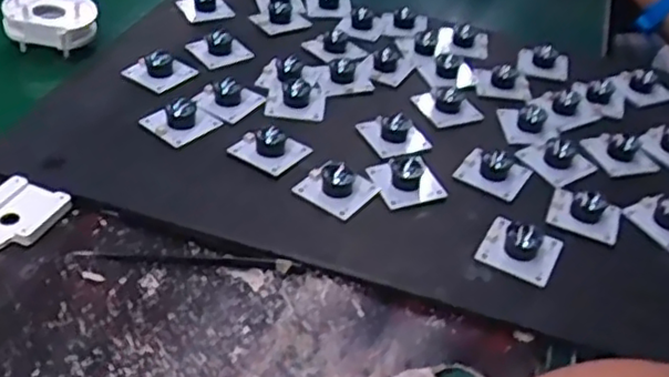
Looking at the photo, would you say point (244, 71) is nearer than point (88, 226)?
No

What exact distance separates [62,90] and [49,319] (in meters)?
0.24

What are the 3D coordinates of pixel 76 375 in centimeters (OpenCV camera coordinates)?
(-13.0, 9.4, 36.0)

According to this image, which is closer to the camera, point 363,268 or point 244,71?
point 363,268

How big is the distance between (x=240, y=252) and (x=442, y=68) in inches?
11.07

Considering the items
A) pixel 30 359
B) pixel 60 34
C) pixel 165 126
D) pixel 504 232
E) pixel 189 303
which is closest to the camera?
pixel 30 359

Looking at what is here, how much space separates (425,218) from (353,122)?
110 mm

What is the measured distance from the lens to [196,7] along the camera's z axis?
2.137 feet

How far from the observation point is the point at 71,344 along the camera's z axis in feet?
1.23

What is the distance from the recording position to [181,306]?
1.311 ft

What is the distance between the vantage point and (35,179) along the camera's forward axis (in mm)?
458

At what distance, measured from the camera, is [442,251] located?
1.456 feet

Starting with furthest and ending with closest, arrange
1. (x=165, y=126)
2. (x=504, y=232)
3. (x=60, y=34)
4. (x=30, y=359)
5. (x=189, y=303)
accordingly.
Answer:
(x=60, y=34) → (x=165, y=126) → (x=504, y=232) → (x=189, y=303) → (x=30, y=359)

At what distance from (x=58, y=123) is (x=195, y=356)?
23.4 cm

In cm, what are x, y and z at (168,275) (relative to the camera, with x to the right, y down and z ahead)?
(-9.6, 5.1, 41.6)

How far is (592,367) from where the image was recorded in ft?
1.05

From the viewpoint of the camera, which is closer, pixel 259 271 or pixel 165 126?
pixel 259 271

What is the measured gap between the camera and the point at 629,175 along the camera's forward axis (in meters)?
0.53

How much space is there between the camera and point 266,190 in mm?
471

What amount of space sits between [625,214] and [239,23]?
378mm

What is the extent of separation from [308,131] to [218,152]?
79 mm

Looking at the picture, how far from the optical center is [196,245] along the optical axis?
43.5 cm

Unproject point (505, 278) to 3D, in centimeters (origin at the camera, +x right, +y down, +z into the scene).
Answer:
(10.3, 5.4, 43.1)
